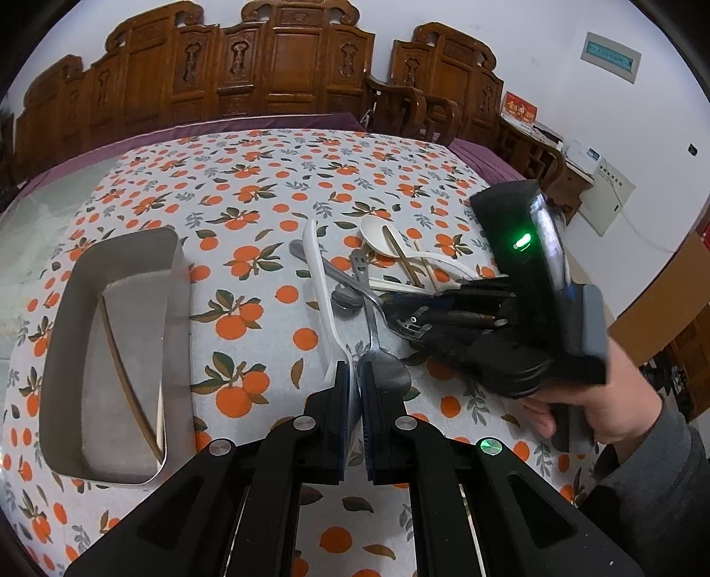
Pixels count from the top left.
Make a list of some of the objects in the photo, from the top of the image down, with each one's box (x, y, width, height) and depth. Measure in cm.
1. red box: [501, 92, 36, 34]; 111.6 cm
2. metal spoon: [331, 285, 32, 35]; 23.8 cm

